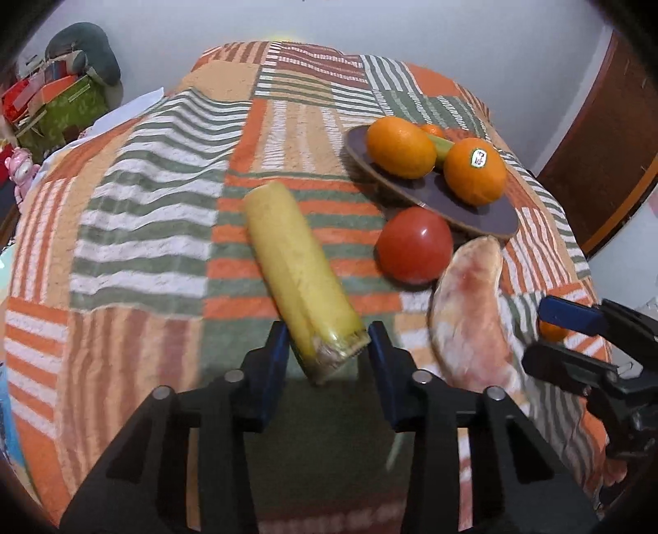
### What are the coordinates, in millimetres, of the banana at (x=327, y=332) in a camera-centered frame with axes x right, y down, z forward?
(-1, 27, 100)

